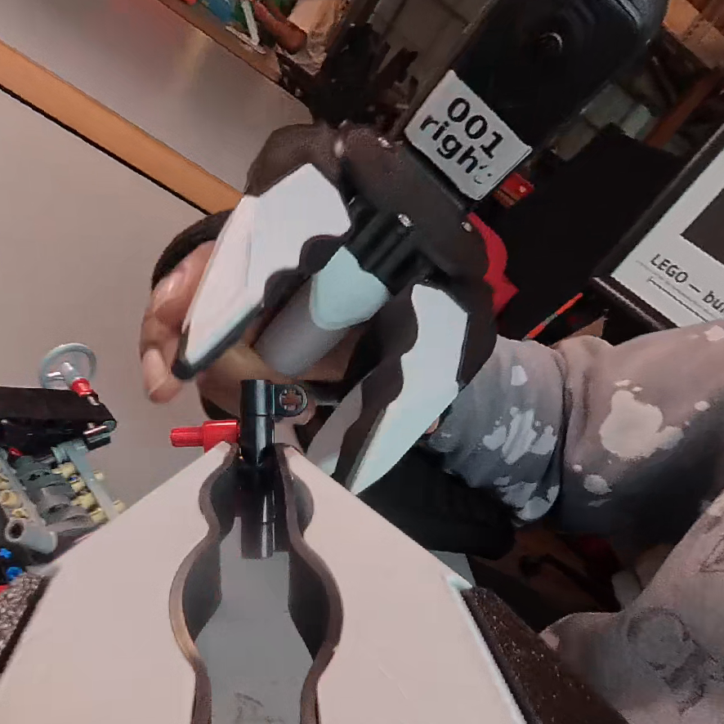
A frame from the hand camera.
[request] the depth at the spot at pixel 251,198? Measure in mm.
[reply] It's roughly 203 mm from the lens.
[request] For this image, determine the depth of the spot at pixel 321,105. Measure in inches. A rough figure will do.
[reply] I'd estimate 140 in.
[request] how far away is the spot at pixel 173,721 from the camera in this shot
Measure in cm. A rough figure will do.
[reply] Roughly 6 cm from the viewpoint.
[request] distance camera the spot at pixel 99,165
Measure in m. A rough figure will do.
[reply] Close to 0.61 m.
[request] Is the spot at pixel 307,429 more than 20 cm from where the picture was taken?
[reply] yes
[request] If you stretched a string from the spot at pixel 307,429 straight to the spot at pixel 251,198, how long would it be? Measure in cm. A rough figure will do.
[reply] Around 21 cm, point to point.
